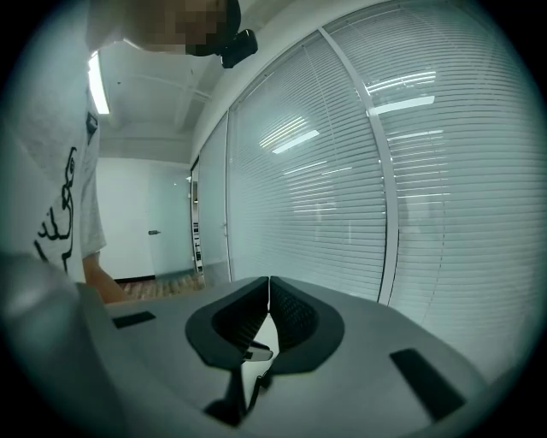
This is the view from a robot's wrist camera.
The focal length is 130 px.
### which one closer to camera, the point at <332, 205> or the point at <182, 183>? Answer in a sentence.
From the camera's viewpoint, the closer of the point at <332, 205> and the point at <182, 183> is the point at <332, 205>.

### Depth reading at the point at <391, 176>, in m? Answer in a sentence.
From the viewpoint of this photo, the point at <391, 176> is 0.28 meters away.

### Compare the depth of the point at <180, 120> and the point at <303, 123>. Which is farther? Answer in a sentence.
Looking at the point at <180, 120> and the point at <303, 123>, the one further back is the point at <180, 120>.

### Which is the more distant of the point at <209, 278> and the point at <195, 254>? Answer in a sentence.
Out of the point at <209, 278> and the point at <195, 254>, the one further from the camera is the point at <195, 254>.

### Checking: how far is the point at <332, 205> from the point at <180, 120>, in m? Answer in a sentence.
distance from the point at <332, 205> to the point at <180, 120> is roughly 3.30 meters

